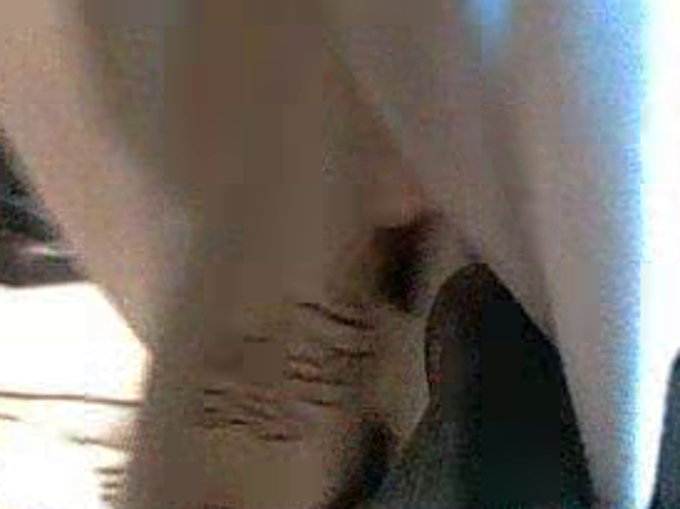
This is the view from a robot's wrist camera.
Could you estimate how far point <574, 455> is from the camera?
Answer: approximately 6.1 centimeters
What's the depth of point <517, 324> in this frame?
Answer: approximately 6.9 centimeters
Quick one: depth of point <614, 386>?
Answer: approximately 6.1 centimeters
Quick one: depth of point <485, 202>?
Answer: approximately 6.6 centimeters
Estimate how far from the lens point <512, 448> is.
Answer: approximately 6.1 centimeters
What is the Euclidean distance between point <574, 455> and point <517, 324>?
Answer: approximately 1.1 centimeters
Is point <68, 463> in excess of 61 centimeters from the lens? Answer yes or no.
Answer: no
